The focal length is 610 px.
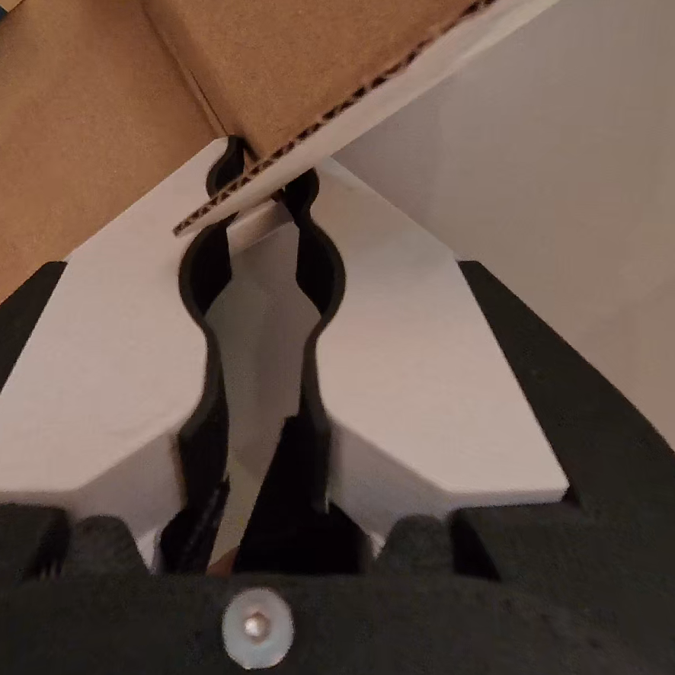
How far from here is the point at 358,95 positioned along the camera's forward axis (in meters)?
0.065

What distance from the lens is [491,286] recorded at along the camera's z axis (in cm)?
9.4

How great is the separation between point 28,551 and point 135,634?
0.050 feet

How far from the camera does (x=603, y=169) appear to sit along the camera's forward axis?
7.14 inches

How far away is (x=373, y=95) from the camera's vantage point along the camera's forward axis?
0.067 meters

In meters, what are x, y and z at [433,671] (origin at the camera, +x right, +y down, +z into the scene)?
(0.007, 0.024, 0.055)

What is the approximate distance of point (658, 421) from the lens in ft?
0.639

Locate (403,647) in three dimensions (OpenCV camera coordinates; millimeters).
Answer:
(4, 23, 56)

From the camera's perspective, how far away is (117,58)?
16.1 centimetres

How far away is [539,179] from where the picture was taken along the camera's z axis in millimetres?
180

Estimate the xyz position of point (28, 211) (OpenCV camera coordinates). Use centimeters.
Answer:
(-9.1, -3.8, 16.6)

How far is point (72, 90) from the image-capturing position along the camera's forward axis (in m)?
0.161

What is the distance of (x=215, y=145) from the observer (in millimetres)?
118
